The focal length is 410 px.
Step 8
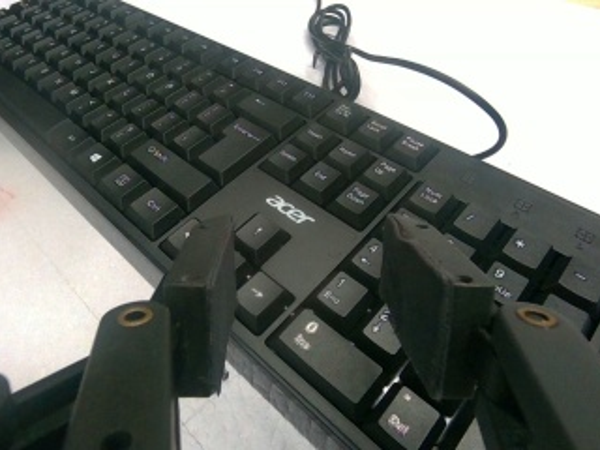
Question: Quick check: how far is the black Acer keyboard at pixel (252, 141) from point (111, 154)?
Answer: The distance is about 6.8 centimeters.

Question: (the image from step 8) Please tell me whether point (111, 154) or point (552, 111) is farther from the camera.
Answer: Point (552, 111) is farther.

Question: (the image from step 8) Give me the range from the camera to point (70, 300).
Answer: 16.1 centimeters, roughly.

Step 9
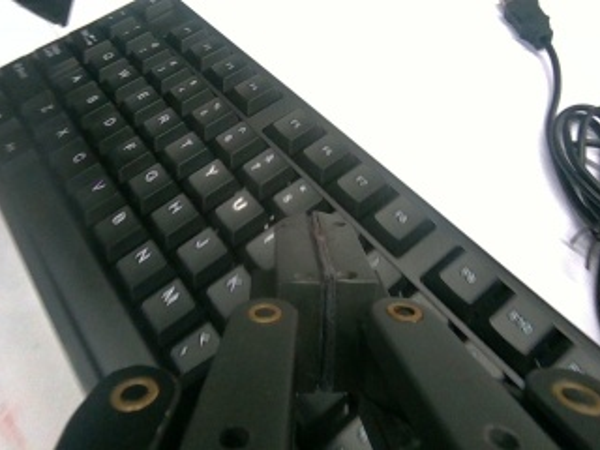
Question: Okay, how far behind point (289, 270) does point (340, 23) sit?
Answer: Close to 15.1 centimeters.

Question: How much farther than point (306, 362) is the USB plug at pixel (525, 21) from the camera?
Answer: Just about 14.5 centimeters.

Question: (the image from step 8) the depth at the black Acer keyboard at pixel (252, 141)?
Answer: Roughly 18.8 centimeters from the viewpoint.

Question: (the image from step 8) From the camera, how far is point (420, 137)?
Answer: Estimated at 18.7 centimeters.

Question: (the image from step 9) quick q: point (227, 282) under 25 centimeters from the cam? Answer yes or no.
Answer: Yes

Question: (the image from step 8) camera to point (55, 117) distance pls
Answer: It's about 21.2 centimeters away.

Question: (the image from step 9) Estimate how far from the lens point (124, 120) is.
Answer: That's 16.9 centimeters.

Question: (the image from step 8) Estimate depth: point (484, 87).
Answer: Approximately 25.2 centimeters.

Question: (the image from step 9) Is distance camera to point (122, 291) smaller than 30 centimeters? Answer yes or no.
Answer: Yes

